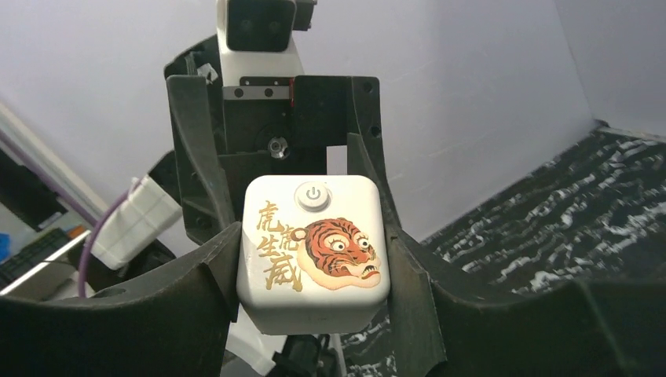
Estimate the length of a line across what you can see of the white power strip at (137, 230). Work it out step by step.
Actual size ≈ 5.2 cm
Edges: (116, 210), (149, 242)
Size in the image = sqrt((149 - 116)^2 + (242 - 210)^2) = 46 px
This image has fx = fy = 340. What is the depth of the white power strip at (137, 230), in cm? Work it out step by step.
Distance = focal length * actual size / size in the image = 340 * 5.2 / 46 = 38.4 cm
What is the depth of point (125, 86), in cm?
63.6
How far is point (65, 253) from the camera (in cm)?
44.2
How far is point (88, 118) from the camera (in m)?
0.646
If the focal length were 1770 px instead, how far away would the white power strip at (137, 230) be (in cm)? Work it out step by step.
Distance = focal length * actual size / size in the image = 1770 * 5.2 / 46 = 200.1 cm
